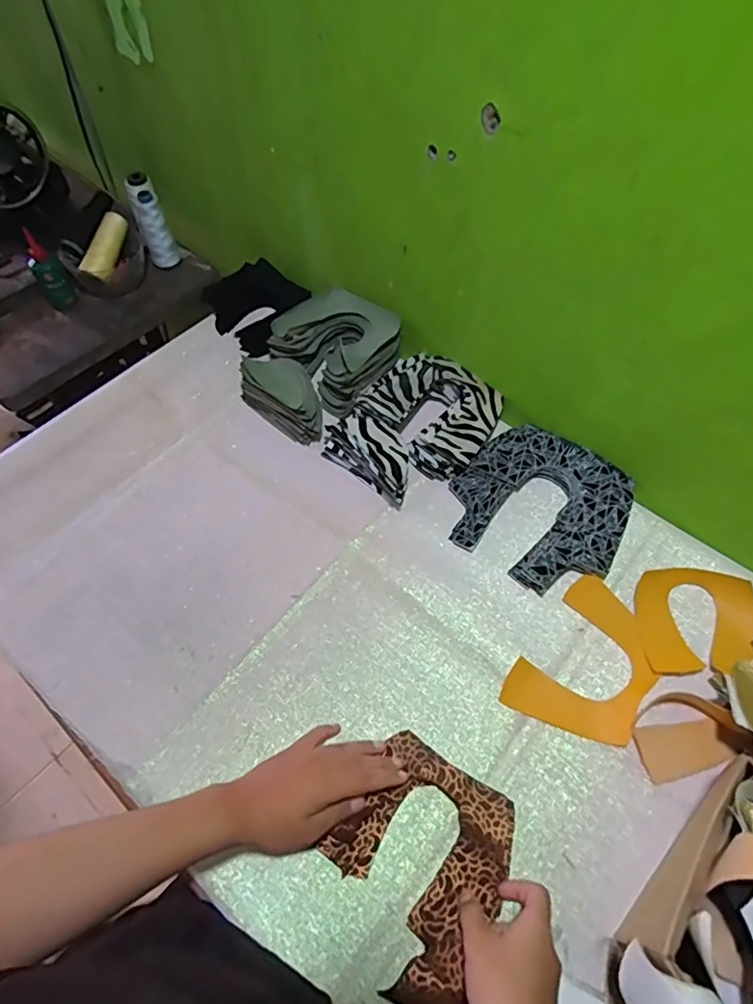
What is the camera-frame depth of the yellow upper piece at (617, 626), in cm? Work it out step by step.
Edges: (602, 581), (538, 721)
Physical size across the line of sight ≈ 15.7 cm
Apparent size = √((602 − 538)² + (721 − 581)²) = 154 px
Focal length ≈ 560 px
Distance = focal length × physical size ÷ apparent size = 560 × 15.7 ÷ 154 = 57.1 cm
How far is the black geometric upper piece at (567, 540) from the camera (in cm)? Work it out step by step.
Edges: (454, 477), (609, 571)
Physical size across the line of sight ≈ 21.2 cm
Apparent size = √((609 − 454)² + (571 − 477)²) = 181 px
Distance = focal length × physical size ÷ apparent size = 560 × 21.2 ÷ 181 = 65.6 cm
